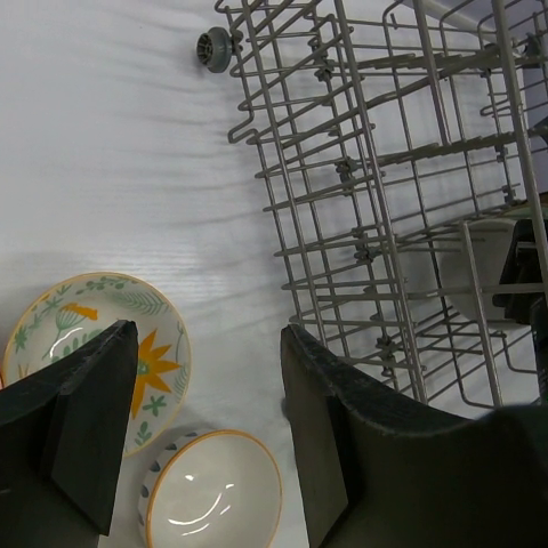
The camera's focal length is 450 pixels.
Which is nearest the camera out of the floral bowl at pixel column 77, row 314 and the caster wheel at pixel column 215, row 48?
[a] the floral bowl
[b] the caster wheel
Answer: a
